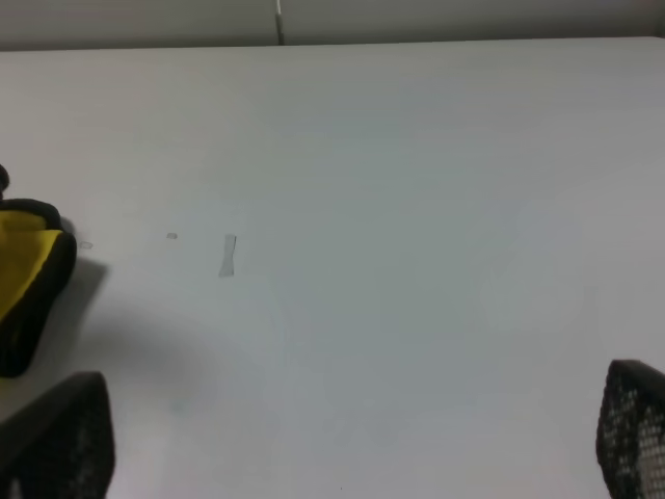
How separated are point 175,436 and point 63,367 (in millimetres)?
94

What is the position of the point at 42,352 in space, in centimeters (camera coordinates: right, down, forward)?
(-19.2, 6.7, 41.8)

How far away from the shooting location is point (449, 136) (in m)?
0.556

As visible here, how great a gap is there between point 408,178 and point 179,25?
34.2 cm

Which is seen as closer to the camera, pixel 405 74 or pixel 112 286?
pixel 112 286

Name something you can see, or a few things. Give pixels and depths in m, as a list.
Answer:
- towel (21, 270): 0.401 m

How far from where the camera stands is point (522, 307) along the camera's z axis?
16.96 inches

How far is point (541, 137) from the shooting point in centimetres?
55.1

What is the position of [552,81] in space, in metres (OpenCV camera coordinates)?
(0.205, -0.160, 0.604)

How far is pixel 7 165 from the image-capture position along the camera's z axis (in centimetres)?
54.6

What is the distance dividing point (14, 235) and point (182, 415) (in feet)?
0.521

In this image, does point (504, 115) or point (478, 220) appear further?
point (504, 115)

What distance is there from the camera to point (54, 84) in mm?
624

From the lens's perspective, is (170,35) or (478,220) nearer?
(478,220)

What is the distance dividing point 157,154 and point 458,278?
0.282m

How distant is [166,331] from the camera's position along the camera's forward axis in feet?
1.397

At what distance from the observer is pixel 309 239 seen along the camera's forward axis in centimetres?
47.8

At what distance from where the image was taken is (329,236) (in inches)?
18.86
